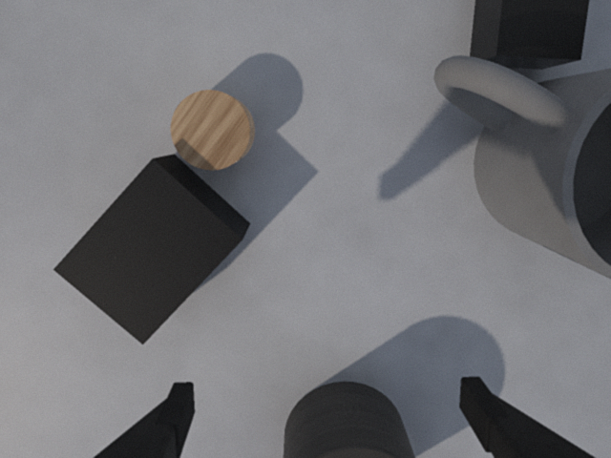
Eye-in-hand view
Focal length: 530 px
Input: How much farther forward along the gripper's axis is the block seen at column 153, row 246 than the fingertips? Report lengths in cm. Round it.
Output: roughly 5 centimetres
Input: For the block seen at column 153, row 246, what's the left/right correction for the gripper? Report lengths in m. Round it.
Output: left 0.06 metres
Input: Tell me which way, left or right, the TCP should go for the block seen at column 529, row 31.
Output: right
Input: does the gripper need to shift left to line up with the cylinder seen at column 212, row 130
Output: yes
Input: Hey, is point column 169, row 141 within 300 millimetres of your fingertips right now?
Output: yes
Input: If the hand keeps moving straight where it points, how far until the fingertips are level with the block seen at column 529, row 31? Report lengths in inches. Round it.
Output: roughly 2 inches
